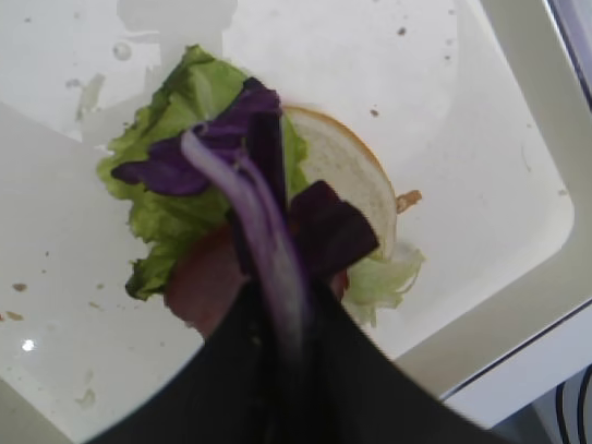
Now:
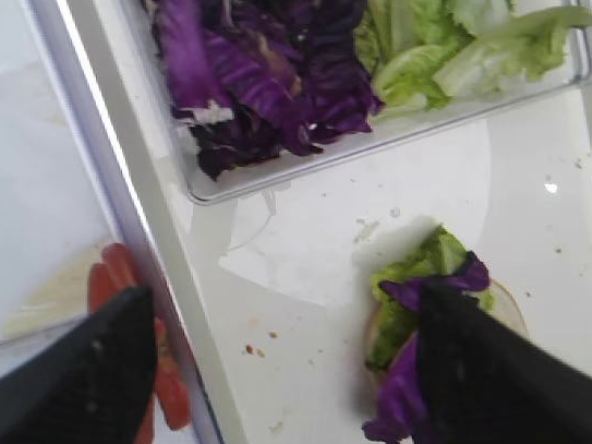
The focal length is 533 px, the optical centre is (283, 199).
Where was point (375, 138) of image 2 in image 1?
out of view
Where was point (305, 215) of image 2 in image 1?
out of view
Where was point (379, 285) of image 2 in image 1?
[115, 173]
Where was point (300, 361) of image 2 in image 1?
[78, 309]
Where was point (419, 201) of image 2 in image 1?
[151, 21]
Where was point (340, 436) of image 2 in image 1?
hidden
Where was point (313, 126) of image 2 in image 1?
out of view
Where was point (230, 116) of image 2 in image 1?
out of view
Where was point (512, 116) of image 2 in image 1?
out of view
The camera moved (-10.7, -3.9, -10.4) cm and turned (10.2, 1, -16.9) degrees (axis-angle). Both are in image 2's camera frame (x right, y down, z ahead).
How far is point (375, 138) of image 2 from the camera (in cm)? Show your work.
In image 1: out of view, so can't triangulate
Estimated depth ~ 27.8 cm
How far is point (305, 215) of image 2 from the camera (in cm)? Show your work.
In image 1: out of view, so can't triangulate
Estimated depth ~ 28.6 cm
